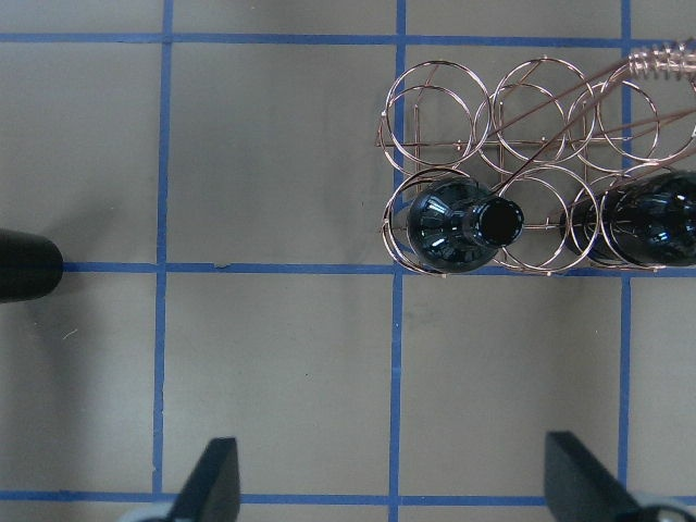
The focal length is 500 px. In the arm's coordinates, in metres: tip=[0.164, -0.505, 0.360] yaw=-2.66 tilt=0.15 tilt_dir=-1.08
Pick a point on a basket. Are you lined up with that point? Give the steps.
Basket: pixel (522, 120)
Going straight down, the gripper lands at: (364, 337)
Error right in the picture ~ 0.168 m
Error up in the picture ~ 0.225 m
Picture right, in the arm's axes = (cos(yaw), sin(yaw)) = (cos(-2.66), sin(-2.66)) = (-0.886, -0.463)
Picture up, in the arm's axes = (-sin(yaw), cos(yaw)) = (0.463, -0.886)
Move = error right * picture right + error up * picture up = 0.168 * (-0.886, -0.463) + 0.225 * (0.463, -0.886) = (-0.045, -0.277) m
Target = tip + move = (0.164, -0.505) + (-0.045, -0.277) = (0.119, -0.782) m
Distance to move = sqrt((-0.045)**2 + (-0.277)**2) = 0.281 m
Lined up (within 0.02 m)? 0.281 >= 0.02, so no
